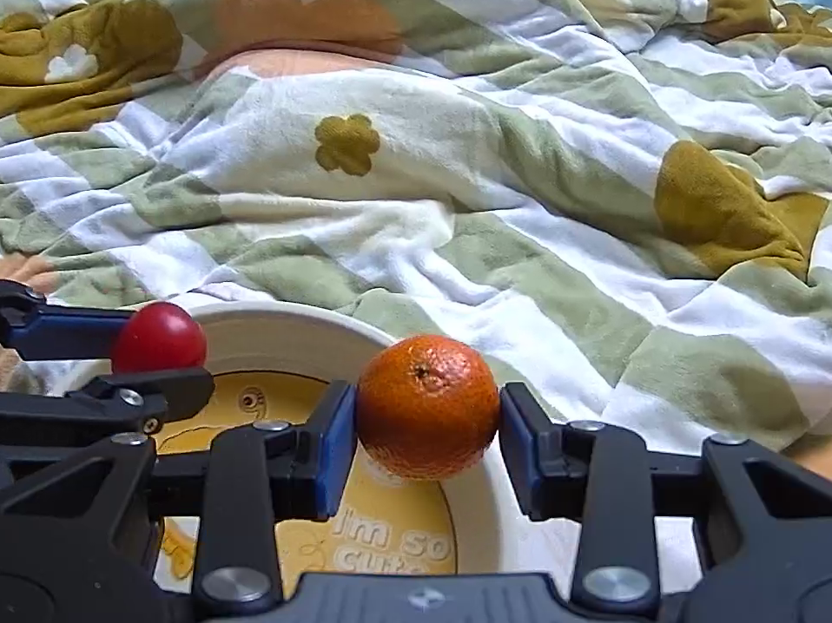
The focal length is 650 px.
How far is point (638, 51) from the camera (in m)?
0.779
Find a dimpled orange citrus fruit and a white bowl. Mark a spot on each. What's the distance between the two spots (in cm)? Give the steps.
Dimpled orange citrus fruit: pixel (426, 397), depth ≈ 12.7 cm
White bowl: pixel (311, 342), depth ≈ 25.2 cm
Difference across the image ≈ 4.5 cm
Depth difference = 25.2 - 12.7 = 12.5 cm
Distance = sqrt(difference across the image^2 + depth difference^2) = sqrt(4.5^2 + 12.5^2) = 13.3 cm
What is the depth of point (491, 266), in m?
0.541
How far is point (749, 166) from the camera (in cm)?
62.3
